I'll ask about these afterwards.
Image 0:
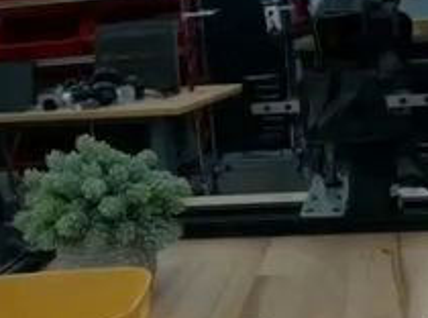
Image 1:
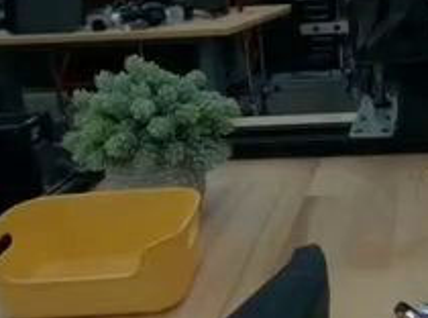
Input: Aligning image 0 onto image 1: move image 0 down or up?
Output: up
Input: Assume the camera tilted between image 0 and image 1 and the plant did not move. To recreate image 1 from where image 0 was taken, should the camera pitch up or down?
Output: down
